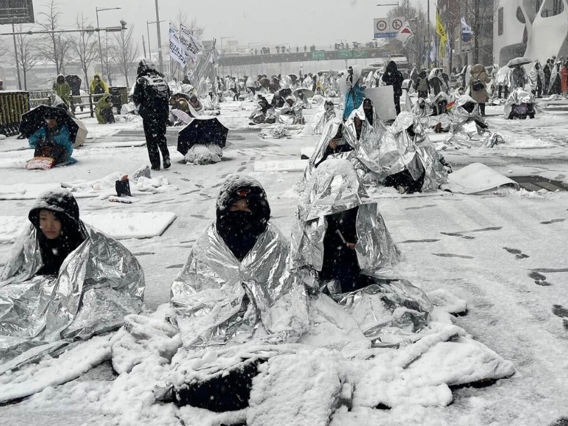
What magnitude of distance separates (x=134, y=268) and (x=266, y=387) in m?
1.46

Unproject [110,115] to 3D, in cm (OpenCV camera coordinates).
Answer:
(-543, -304, 2057)

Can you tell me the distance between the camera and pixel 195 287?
3672 millimetres

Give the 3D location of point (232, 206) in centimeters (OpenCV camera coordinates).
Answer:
(-28, -4, 361)

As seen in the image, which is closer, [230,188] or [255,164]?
[230,188]

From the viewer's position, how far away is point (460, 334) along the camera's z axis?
3410 millimetres

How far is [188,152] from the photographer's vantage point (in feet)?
36.6

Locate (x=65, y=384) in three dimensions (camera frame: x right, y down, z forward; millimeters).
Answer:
(-1036, 813, 3152)

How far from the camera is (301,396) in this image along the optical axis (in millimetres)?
2769

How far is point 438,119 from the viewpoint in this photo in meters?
14.1

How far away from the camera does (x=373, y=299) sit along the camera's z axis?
3.69 metres

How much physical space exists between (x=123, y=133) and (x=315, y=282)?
1378 centimetres

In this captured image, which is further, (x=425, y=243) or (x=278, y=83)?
(x=278, y=83)

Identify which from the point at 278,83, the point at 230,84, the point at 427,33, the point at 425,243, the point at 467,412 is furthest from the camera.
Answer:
the point at 427,33

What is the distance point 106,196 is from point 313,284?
4.98 metres

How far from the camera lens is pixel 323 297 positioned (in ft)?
12.3

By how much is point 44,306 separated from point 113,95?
20.6m

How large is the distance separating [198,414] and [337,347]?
2.74 ft

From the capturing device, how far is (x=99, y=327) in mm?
3588

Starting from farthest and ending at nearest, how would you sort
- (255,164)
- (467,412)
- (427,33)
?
(427,33)
(255,164)
(467,412)

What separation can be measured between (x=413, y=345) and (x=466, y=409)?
0.51 meters

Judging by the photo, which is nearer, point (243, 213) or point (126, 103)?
point (243, 213)

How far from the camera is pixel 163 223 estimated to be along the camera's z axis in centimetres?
652
